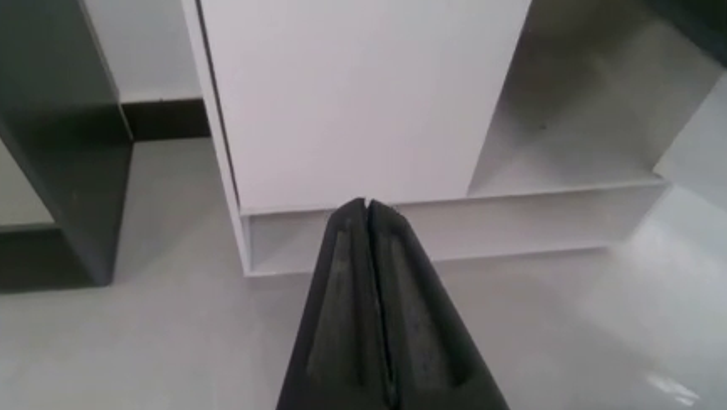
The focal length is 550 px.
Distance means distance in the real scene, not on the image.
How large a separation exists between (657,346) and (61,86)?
2.410 ft

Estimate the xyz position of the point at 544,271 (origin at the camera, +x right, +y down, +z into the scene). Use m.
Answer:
(0.229, 0.085, 0.711)

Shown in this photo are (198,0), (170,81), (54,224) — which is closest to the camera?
(198,0)

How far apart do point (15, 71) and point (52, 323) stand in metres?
0.300

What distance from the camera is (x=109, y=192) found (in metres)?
0.683

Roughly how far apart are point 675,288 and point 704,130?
9.31 inches

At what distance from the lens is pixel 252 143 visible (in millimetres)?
502

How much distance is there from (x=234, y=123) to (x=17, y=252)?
1.171ft

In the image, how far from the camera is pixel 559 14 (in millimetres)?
728

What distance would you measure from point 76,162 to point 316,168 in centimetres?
27.9

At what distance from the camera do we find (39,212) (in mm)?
529

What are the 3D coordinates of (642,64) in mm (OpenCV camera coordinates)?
(312, -157, 652)

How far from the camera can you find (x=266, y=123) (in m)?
0.485

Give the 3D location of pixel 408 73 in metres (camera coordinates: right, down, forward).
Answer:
(0.036, -0.108, 0.465)

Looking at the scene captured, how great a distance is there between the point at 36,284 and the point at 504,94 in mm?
610

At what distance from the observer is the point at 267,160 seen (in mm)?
519

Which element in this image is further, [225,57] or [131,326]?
[131,326]

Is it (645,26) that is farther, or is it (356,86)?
(645,26)

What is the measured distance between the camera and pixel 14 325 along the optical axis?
2.004 feet

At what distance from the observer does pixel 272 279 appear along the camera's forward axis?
676mm

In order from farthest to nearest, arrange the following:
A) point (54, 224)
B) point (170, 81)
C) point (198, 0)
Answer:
point (170, 81) → point (54, 224) → point (198, 0)

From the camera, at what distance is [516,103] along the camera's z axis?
679 mm

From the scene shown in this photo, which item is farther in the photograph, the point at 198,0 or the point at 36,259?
the point at 36,259
